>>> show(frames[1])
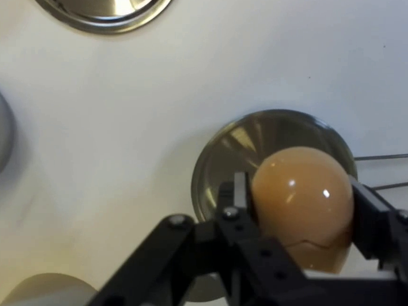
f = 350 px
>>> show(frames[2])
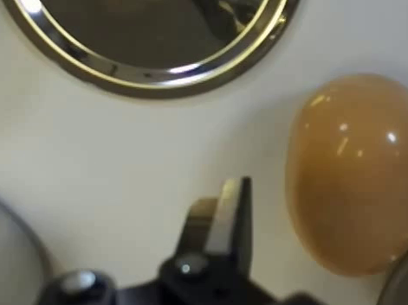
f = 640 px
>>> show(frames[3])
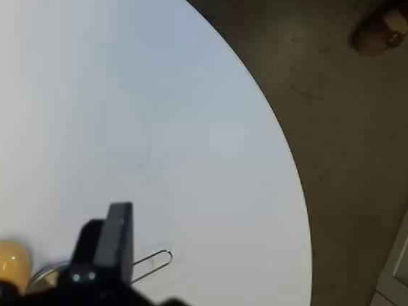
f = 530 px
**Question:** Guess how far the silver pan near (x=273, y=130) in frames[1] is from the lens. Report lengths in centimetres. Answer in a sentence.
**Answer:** The depth at the silver pan near (x=273, y=130) in frames[1] is 20.9 centimeters.

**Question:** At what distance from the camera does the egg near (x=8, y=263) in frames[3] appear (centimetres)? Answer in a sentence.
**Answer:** Looking through the camera, the egg near (x=8, y=263) in frames[3] is about 49.0 centimeters away.

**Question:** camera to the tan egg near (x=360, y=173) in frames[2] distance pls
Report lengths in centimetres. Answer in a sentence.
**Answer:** The depth at the tan egg near (x=360, y=173) in frames[2] is 16.8 centimeters.

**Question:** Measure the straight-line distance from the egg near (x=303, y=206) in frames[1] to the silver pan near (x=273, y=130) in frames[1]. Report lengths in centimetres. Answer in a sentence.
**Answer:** The egg near (x=303, y=206) in frames[1] and the silver pan near (x=273, y=130) in frames[1] sit about 7.9 centimeters from each other.

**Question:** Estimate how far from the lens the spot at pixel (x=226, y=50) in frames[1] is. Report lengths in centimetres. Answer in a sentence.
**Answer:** The spot at pixel (x=226, y=50) in frames[1] appears at a camera distance of 20.7 centimeters.

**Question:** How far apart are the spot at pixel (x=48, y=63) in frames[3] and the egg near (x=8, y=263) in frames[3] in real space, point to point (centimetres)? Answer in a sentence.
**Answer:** Measured in 3D, the distance from the spot at pixel (x=48, y=63) in frames[3] to the egg near (x=8, y=263) in frames[3] is 19.4 centimeters.

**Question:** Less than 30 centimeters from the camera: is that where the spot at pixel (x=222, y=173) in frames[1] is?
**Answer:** yes

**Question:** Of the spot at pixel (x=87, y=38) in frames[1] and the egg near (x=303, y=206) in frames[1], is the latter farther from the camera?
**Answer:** no

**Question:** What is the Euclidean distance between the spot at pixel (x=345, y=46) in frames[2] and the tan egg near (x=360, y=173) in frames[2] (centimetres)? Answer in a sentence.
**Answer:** The 3D distance between the spot at pixel (x=345, y=46) in frames[2] and the tan egg near (x=360, y=173) in frames[2] comes to 4.8 centimeters.

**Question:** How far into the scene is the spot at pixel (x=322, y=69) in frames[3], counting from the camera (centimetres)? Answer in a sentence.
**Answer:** From where the picture was taken, the spot at pixel (x=322, y=69) in frames[3] is about 148.6 centimeters away.

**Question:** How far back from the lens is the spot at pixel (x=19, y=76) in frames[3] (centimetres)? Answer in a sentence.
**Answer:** The spot at pixel (x=19, y=76) in frames[3] lies at roughly 48.6 centimeters from the camera.

